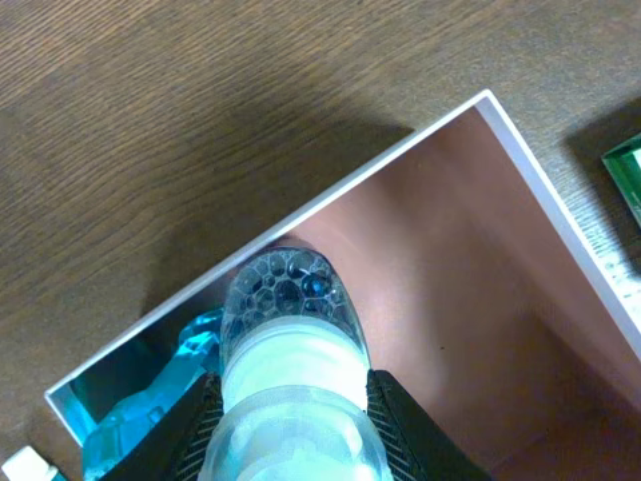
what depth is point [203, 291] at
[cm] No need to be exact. 24
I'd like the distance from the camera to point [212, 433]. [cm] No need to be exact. 8
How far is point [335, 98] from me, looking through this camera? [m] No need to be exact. 0.24
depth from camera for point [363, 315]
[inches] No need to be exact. 10
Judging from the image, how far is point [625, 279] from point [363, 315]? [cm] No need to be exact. 15
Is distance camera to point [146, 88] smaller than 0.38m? Yep.
